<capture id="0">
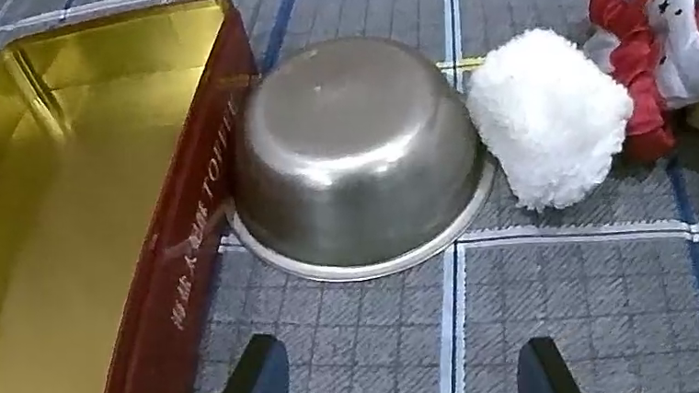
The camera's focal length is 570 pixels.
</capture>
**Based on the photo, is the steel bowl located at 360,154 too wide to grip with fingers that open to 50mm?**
Yes.

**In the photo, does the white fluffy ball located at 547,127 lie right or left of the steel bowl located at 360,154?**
Right.

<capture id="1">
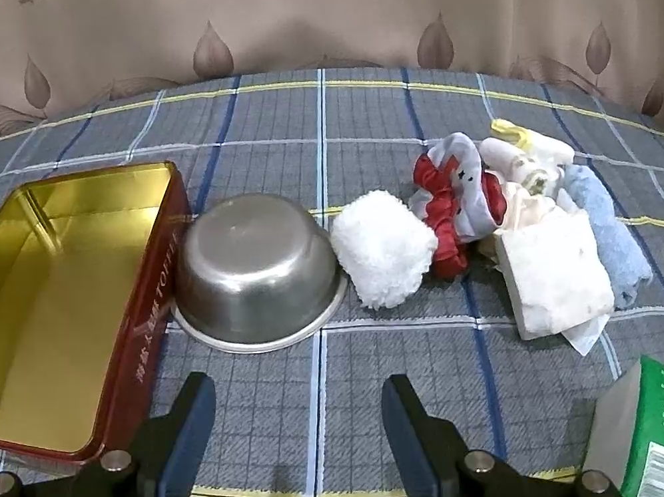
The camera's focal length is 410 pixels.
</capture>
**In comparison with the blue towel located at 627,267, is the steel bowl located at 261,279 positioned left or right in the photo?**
Left.

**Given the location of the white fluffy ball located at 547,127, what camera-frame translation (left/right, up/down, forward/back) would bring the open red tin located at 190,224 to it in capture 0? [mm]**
Right 141mm / up 38mm / back 5mm.

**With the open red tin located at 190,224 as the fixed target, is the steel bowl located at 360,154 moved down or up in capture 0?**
Down.

